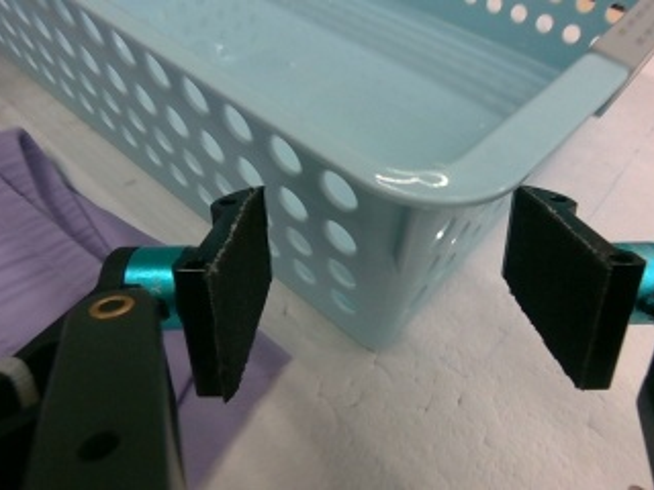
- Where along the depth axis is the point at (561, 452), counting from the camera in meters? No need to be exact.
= 0.12
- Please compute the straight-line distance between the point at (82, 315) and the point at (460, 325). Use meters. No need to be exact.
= 0.11
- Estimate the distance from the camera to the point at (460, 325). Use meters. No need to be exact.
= 0.15
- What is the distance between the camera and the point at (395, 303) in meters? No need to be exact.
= 0.10
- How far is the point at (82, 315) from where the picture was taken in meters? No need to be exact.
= 0.07
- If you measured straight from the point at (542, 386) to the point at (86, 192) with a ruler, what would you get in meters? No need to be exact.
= 0.18
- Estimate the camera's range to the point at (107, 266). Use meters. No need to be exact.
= 0.09
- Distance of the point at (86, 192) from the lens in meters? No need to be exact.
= 0.18
